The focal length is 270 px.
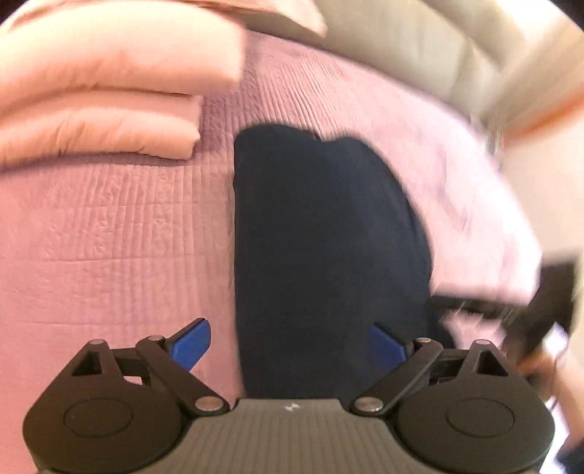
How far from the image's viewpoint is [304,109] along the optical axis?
471mm

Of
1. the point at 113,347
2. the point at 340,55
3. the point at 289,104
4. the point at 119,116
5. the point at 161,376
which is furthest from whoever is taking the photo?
the point at 340,55

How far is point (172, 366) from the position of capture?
69 millimetres

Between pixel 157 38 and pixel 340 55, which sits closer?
pixel 157 38

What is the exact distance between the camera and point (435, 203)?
1.573ft

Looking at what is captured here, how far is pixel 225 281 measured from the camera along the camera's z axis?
0.26 metres

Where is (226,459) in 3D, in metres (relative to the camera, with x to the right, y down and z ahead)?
(-0.013, 0.041, 0.037)

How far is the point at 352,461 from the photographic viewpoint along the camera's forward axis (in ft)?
0.12

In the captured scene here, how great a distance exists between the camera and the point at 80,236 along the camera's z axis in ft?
0.69

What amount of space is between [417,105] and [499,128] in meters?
0.82

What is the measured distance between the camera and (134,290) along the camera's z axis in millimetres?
214

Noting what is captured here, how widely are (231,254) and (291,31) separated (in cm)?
72.9

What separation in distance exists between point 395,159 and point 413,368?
20.27 inches

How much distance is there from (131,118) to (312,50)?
0.67 m

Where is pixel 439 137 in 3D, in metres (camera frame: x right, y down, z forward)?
(0.417, -0.307, 0.642)

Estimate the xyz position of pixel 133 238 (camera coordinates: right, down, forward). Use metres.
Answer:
(-0.164, -0.006, 0.236)

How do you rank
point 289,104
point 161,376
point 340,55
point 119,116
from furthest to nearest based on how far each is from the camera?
point 340,55 > point 289,104 > point 119,116 > point 161,376

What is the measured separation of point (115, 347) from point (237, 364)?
0.11 m

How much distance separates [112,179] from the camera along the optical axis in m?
0.25

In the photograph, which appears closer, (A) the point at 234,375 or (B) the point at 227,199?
(A) the point at 234,375

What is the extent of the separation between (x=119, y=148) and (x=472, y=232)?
643mm

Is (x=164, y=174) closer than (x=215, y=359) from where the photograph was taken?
No

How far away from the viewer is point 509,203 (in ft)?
2.16
